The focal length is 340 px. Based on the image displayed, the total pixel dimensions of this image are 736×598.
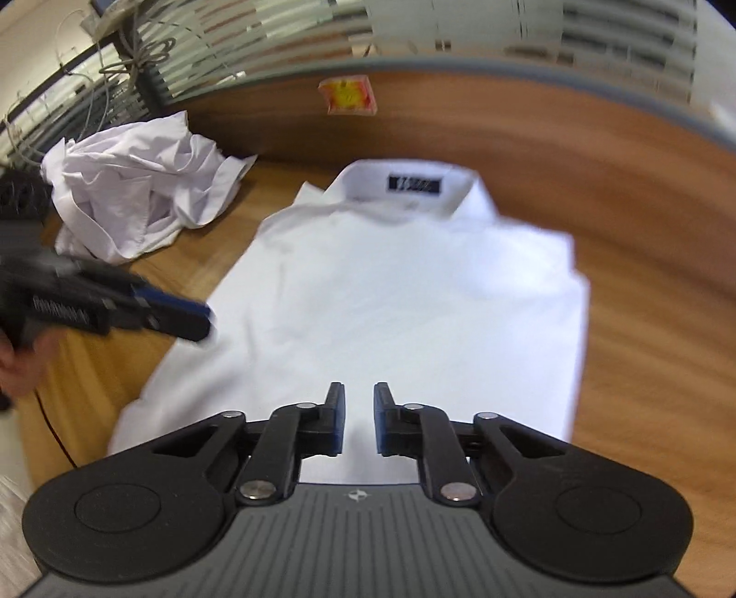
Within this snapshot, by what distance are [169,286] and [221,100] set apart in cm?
29.1

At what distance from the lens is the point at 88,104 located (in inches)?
16.92

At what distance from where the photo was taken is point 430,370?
21.1 cm

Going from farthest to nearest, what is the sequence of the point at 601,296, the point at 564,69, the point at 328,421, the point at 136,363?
the point at 136,363 → the point at 601,296 → the point at 564,69 → the point at 328,421

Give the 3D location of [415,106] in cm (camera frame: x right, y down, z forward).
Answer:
(5.9, -18.4, 27.4)

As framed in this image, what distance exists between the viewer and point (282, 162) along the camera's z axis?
0.46m

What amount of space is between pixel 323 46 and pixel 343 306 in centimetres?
26.1

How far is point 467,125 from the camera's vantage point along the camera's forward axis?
256mm

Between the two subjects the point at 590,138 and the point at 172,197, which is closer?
the point at 590,138

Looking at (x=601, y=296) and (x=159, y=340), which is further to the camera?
(x=159, y=340)

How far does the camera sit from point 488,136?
252 mm

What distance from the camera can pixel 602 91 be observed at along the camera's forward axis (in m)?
0.15

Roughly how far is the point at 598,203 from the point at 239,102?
1.491 ft

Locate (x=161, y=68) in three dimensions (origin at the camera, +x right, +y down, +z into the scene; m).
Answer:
(-0.335, -0.425, 0.431)

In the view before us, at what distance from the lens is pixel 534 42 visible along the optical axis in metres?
0.16

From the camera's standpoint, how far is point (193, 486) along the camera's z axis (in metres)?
0.05

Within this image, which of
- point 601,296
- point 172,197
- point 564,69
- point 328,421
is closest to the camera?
point 328,421

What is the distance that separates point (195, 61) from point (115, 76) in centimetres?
24.2

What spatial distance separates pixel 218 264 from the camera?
14.59 inches

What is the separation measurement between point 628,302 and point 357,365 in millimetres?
218

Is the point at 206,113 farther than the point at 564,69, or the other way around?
the point at 206,113

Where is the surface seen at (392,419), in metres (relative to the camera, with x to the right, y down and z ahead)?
(0.012, 0.032, 0.094)

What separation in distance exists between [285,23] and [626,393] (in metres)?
0.45
